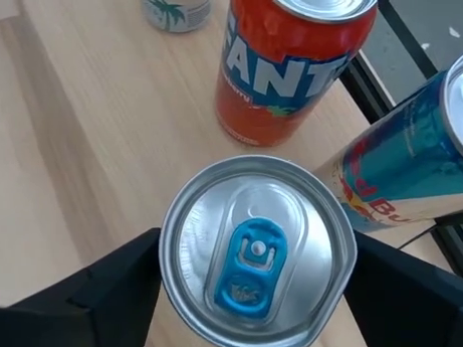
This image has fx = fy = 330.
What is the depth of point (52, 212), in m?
0.255
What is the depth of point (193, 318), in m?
0.082
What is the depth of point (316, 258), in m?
0.087
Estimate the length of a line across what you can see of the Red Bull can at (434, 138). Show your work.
Actual size ≈ 5.3 cm
Edges: (423, 85), (450, 213)
Size in the image = √((450 − 423)² + (213 − 85)²) = 131 px
